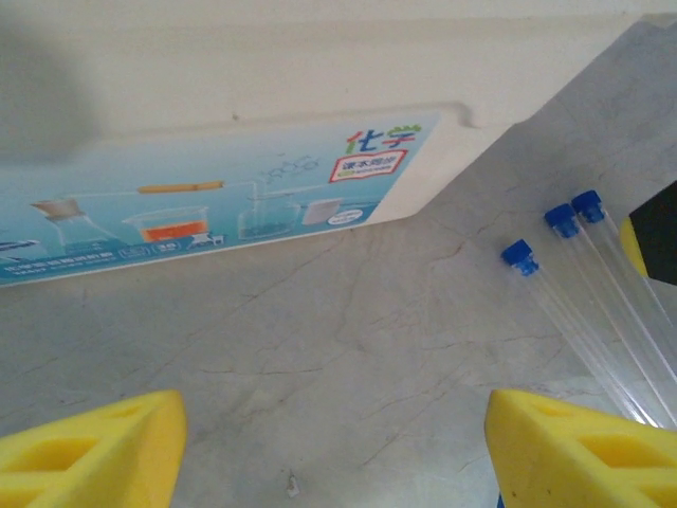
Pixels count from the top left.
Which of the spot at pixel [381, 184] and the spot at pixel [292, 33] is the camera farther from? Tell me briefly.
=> That's the spot at pixel [381, 184].
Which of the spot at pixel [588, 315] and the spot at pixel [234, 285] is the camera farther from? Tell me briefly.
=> That's the spot at pixel [588, 315].
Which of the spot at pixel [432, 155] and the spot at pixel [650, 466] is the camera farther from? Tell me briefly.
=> That's the spot at pixel [432, 155].
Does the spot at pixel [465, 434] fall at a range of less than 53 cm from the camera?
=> yes
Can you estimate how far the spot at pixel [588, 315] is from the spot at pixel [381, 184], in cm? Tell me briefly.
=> Straight line: 16.9 cm.
